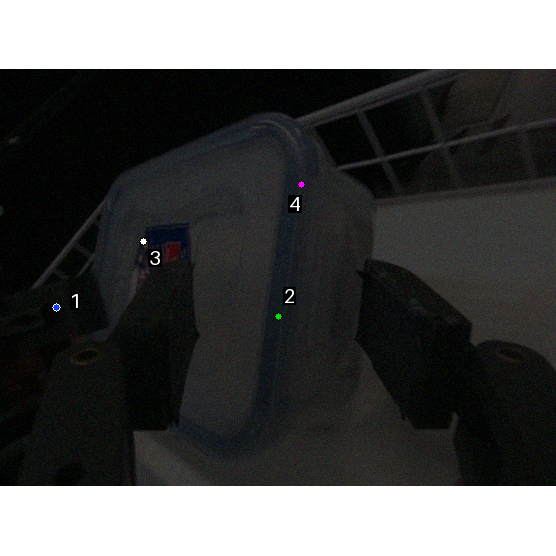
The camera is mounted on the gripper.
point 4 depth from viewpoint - 95 millimeters
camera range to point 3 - 174 millimeters
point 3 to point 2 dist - 104 millimeters
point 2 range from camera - 95 millimeters
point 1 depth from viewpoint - 139 millimeters
